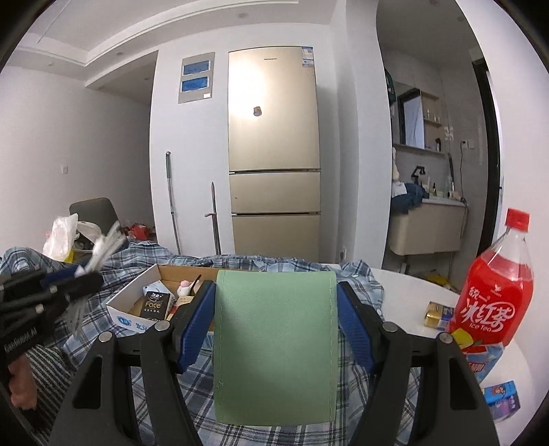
> For my depth test, please say which of the spot at (304, 131) and the spot at (275, 385) is the farther object. Use a full sentence.
Of the two, the spot at (304, 131) and the spot at (275, 385), the farther is the spot at (304, 131).
> Distance between the spot at (304, 131) and the spot at (275, 385) please
(in centimetres) Use a full sentence.
From the spot at (304, 131) to the spot at (275, 385) it is 118.5cm.
> The spot at (181, 219) vs the spot at (363, 161): is the first one nearer the camera? (Y/N)
N.
> Find the distance between the spot at (221, 218) and the camera. (in centimetres) Use a full sentence.
Along the camera's viewing axis, the spot at (221, 218) is 176.1cm out.
> From the camera, how far is the spot at (278, 341) in centimetres? Use a full sentence.
The spot at (278, 341) lies at roughly 10.1cm from the camera.
